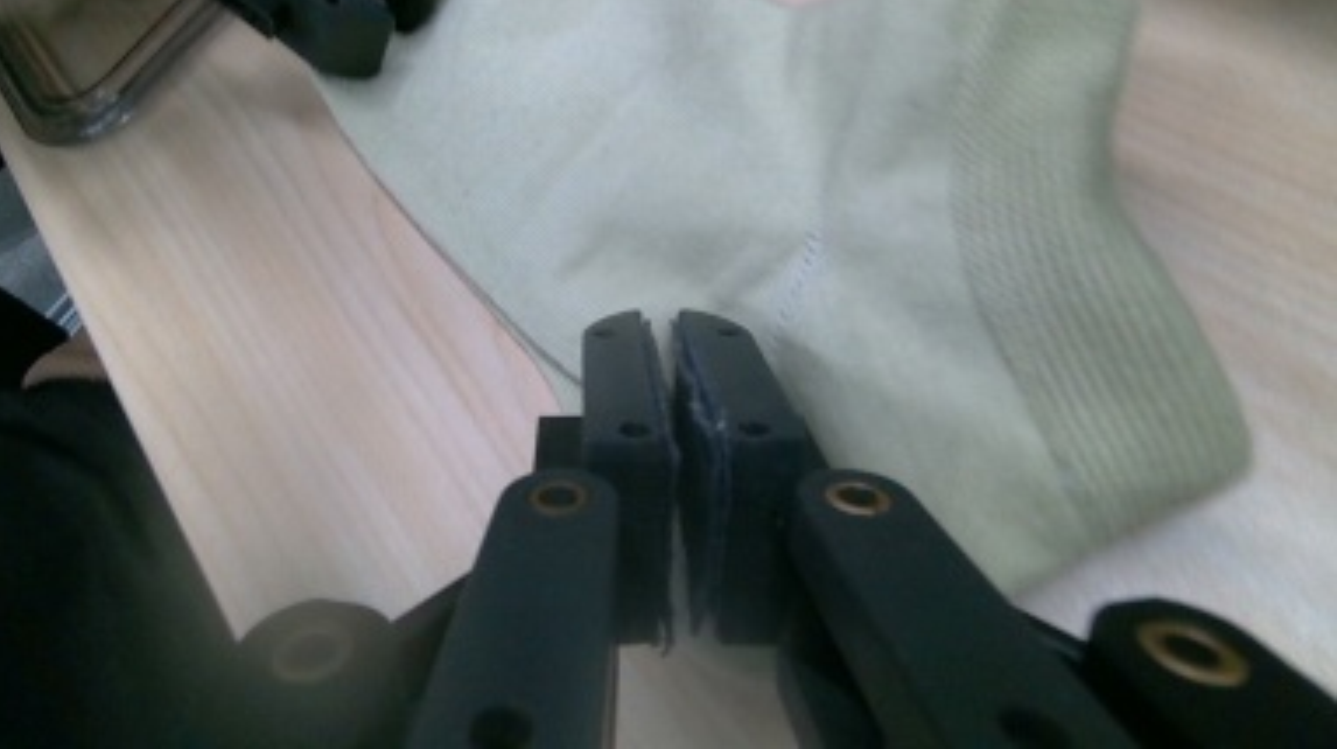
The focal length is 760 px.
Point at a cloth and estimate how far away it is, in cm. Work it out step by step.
Location: (659, 145)
Endpoints: (429, 26), (1213, 355)
Apparent size = √((1213 - 429)² + (355 - 26)²) = 850 px
Real size ≈ 15.3 cm
Depth = focal length × real size / apparent size = 760 × 15.3 / 850 = 13.7 cm
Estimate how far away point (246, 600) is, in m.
0.132
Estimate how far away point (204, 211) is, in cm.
17.6
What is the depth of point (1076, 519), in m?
0.092
